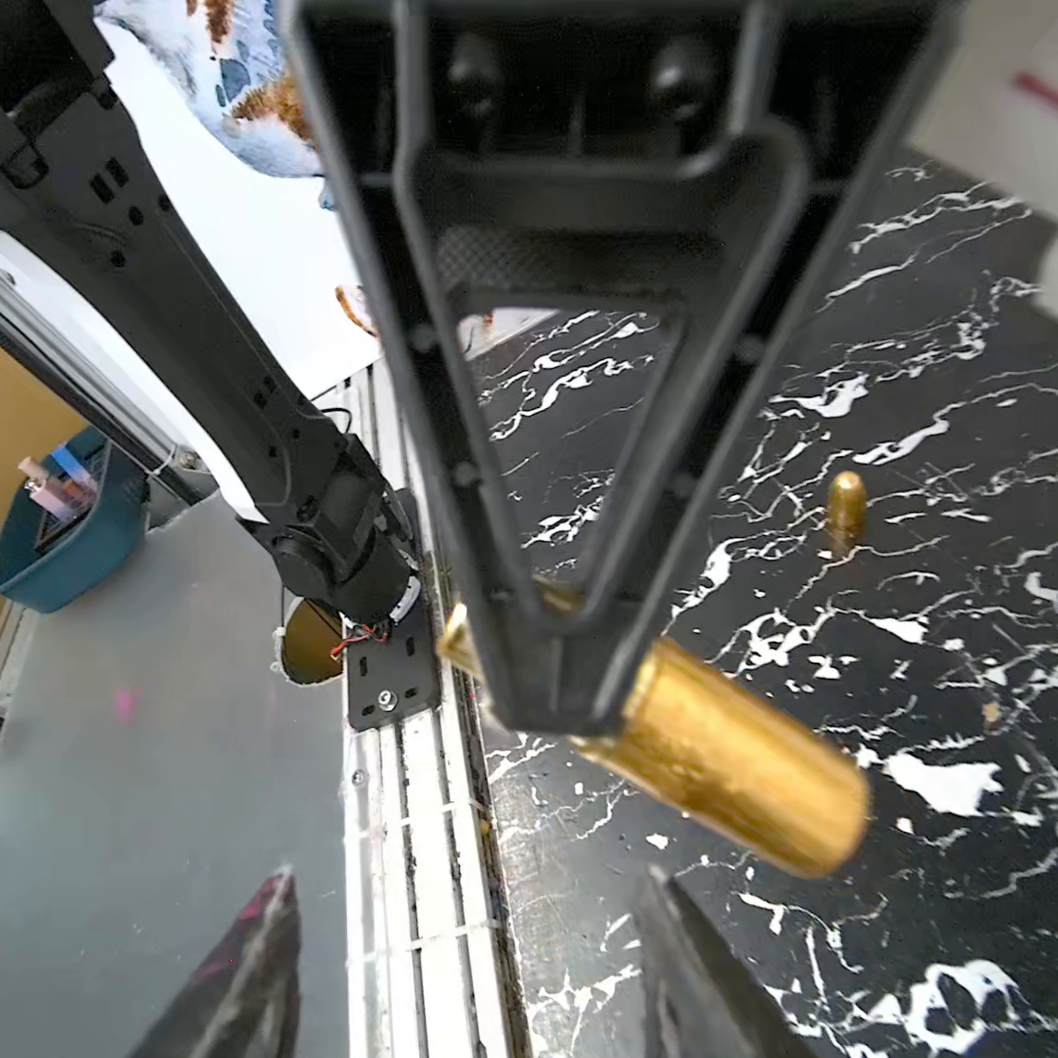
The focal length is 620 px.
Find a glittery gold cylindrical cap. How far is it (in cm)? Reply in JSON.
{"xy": [733, 758], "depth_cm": 7.9}
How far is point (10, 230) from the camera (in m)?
0.229
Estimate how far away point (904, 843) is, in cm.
28.2
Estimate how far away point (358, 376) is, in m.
0.716
